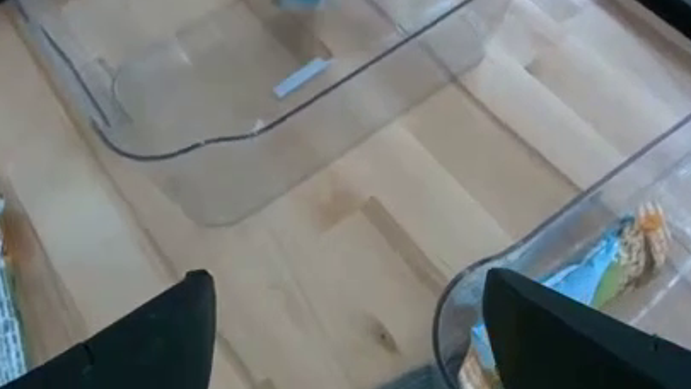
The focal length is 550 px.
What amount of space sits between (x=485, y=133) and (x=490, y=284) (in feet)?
0.837

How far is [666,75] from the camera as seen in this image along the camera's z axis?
0.363m

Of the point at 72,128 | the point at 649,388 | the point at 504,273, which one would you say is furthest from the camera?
the point at 72,128

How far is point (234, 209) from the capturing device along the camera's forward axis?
13.01 inches

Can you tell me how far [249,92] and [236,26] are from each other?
58 millimetres

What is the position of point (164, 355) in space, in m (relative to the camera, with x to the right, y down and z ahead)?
(-0.025, 0.023, 0.076)

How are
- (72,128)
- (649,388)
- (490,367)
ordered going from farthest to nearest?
(72,128)
(490,367)
(649,388)

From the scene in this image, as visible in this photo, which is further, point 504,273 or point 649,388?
point 504,273

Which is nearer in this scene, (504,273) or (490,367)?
(504,273)

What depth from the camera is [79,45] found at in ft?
1.265

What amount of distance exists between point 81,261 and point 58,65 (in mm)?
151

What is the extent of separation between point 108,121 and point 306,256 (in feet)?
0.535

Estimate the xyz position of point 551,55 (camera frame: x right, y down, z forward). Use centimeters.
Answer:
(13.4, -9.0, 37.2)

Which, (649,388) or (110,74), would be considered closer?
(649,388)

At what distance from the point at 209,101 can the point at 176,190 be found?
0.215 ft

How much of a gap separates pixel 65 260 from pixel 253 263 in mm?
113

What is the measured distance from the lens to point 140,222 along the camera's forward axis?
32.8 centimetres

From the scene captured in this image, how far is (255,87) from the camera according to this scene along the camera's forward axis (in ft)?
1.200

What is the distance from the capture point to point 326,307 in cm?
30.4

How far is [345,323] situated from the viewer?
0.986ft

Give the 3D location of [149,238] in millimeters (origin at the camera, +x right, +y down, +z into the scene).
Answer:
(-117, 26, 323)

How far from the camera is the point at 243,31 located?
386 mm

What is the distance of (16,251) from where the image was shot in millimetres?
321
